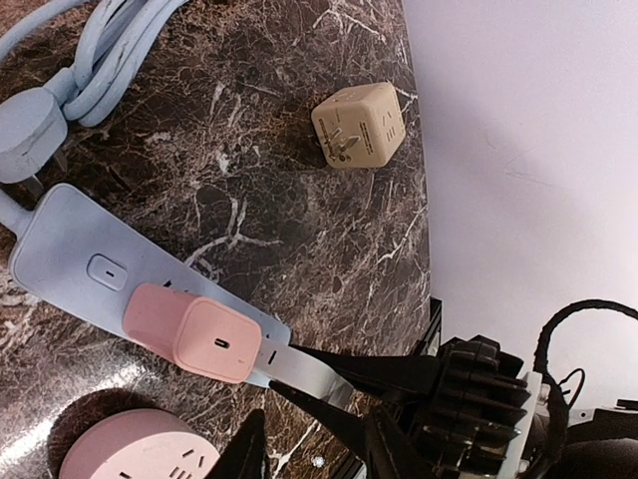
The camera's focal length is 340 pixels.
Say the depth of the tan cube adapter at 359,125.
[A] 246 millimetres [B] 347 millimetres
[A]
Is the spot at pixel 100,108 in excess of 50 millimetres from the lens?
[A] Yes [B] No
[A]
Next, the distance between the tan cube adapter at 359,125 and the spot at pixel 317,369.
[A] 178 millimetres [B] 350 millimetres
[A]
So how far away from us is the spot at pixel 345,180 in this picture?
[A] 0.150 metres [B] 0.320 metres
[B]
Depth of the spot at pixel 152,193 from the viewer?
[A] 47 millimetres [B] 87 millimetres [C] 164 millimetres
[C]
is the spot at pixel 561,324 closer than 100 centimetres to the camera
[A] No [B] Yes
[B]
